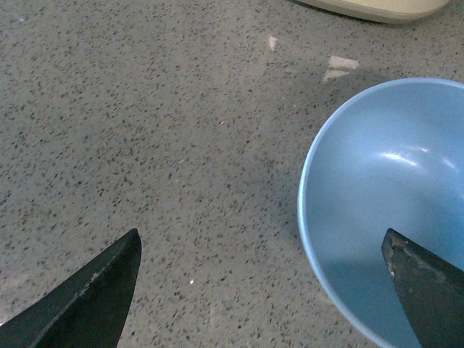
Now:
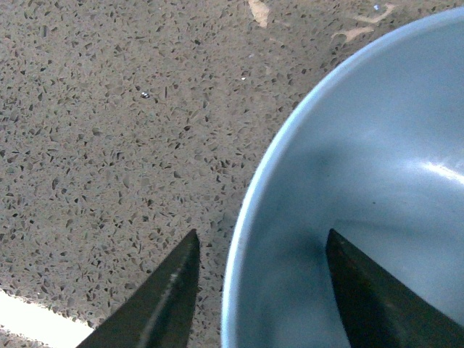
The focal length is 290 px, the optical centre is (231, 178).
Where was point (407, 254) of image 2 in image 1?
[382, 210]
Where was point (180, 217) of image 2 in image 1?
[248, 194]
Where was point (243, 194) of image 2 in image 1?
[284, 179]
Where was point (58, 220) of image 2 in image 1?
[174, 198]
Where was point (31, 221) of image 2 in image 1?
[157, 199]
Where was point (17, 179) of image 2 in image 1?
[146, 174]
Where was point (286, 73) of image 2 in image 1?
[304, 108]
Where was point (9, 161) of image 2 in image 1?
[140, 164]
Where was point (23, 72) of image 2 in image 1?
[145, 111]
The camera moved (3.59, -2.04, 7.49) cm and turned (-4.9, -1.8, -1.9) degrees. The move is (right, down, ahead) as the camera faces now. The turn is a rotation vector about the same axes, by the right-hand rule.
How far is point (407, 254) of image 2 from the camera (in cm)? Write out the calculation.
Match in image 1: (382, 210)
Lens distortion: small
Corrected for the turn = (382, 210) rotated by (4.9, 1.8, 1.9) degrees = (392, 191)
Disparity in y = 191 - 254 = -63 px
Pixels from centre = 191 - 178 = 13 px
Depth = (focal length * move down - pixels from centre * move ahead) / disparity = (290 * (-2.04) - 13 * 7.49) / (-63) = (-591.6 - 97.37) / (-63) = -688.97 / (-63) = 10.9 cm
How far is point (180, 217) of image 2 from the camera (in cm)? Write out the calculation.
Match in image 1: (248, 194)
Lens distortion: small
Corrected for the turn = (248, 194) rotated by (4.9, 1.8, 1.9) degrees = (257, 170)
Disparity in x = 257 - 180 = 77 px
Pixels from centre = 257 - 231 = 26 px
Depth = (focal length * move right - pixels from centre * move ahead) / disparity = (290 * 3.59 - 26 * 7.49) / 77 = (1041.1 - 194.74) / 77 = 846.36 / 77 = 11.0 cm
